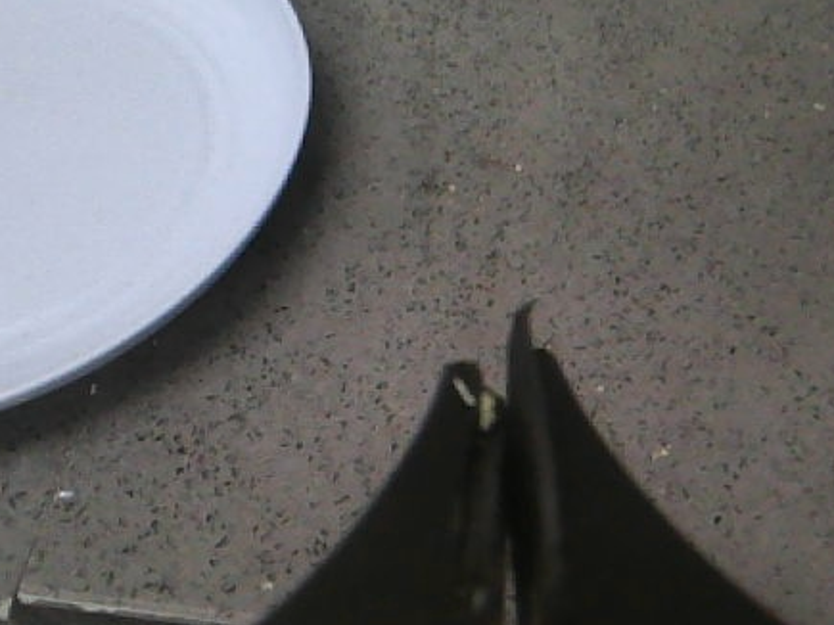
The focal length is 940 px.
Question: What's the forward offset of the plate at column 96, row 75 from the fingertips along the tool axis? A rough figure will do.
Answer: 24 cm.

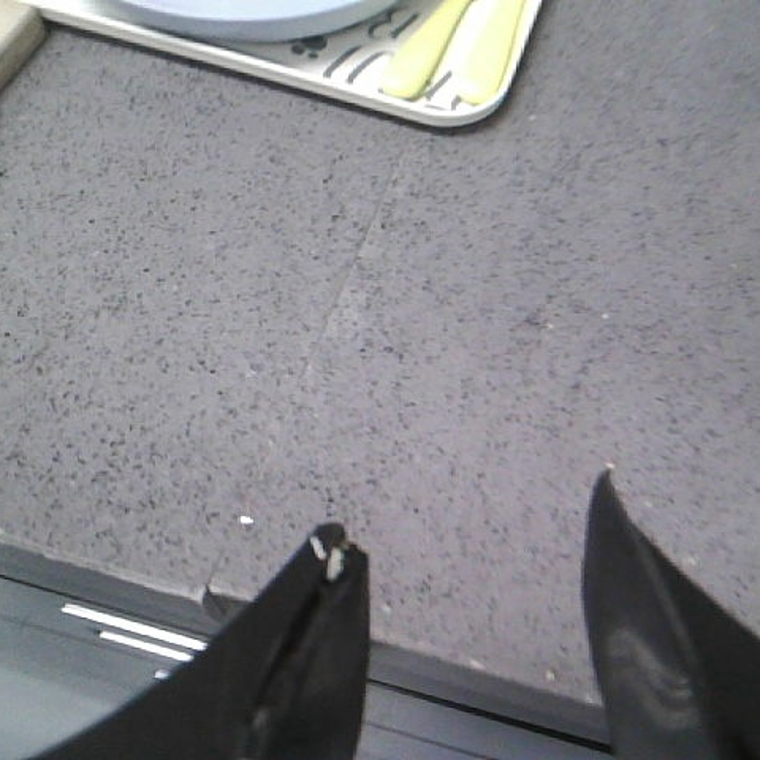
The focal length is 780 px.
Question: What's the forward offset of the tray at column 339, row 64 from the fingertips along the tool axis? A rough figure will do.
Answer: 33 cm.

